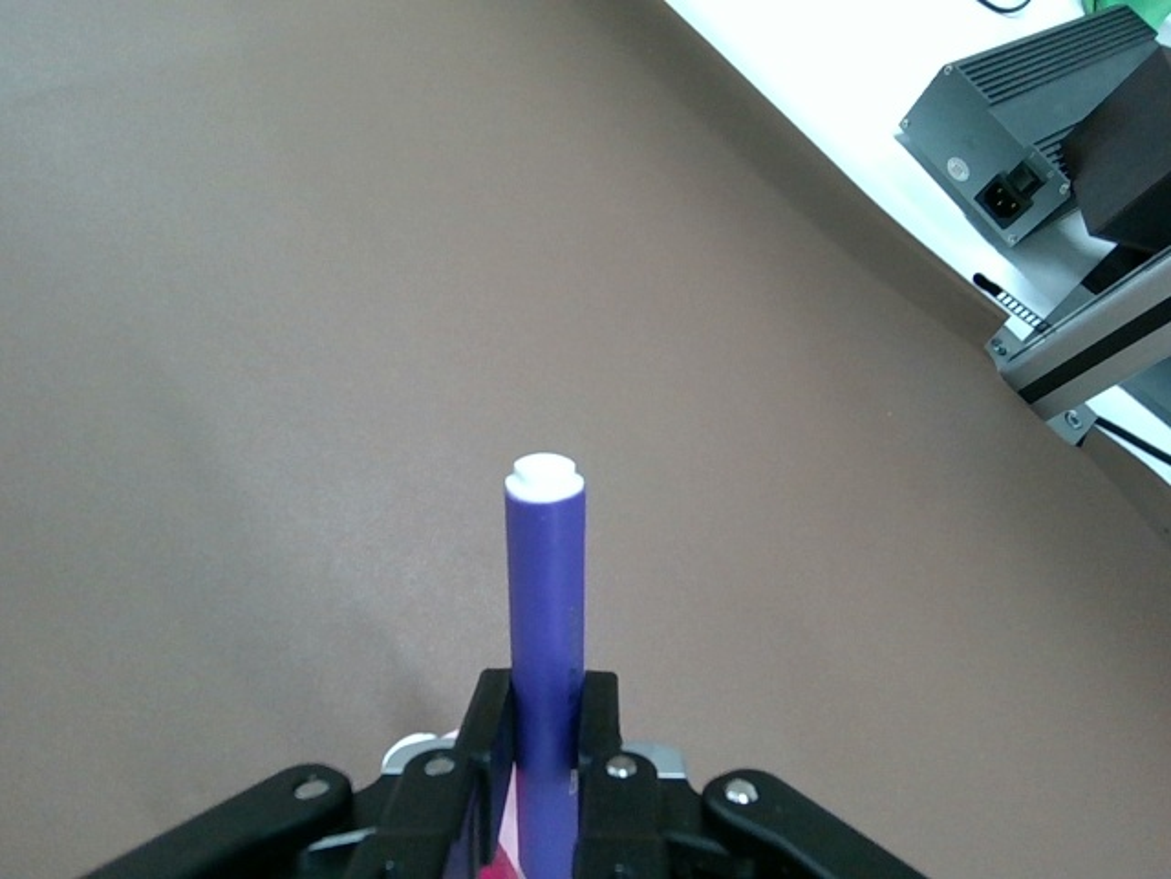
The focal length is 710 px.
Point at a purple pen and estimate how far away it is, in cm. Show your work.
Pixel: (542, 489)
Endpoints: (513, 665), (582, 665)
Size in pixels = 582 - 513 = 69 px
Actual size ≈ 1.4 cm
Depth = focal length * actual size / size in pixels = 710 * 1.4 / 69 = 14.4 cm
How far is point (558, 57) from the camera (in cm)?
43.4
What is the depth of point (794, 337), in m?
0.38
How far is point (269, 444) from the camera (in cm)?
29.2
